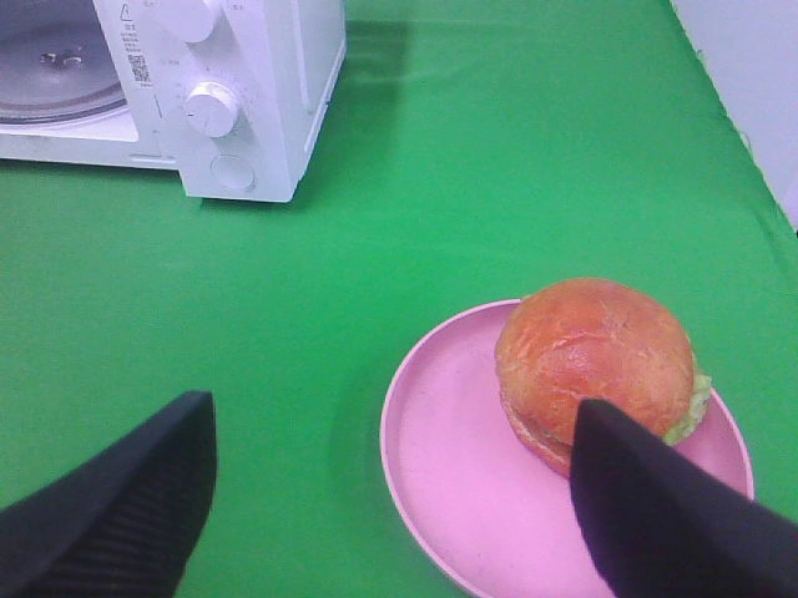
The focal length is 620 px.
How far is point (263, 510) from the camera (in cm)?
36.9
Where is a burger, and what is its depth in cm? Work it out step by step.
Pixel: (597, 361)
Endpoints: (502, 398), (690, 341)
Size in the image = sqrt((690 - 502)**2 + (398 - 341)**2) = 196 px
Actual size ~ 10.6 cm
Depth = focal length * actual size / size in the image = 620 * 10.6 / 196 = 33.5 cm
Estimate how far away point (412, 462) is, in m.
0.381
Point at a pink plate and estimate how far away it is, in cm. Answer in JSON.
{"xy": [449, 462], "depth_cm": 38.3}
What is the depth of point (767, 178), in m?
0.574
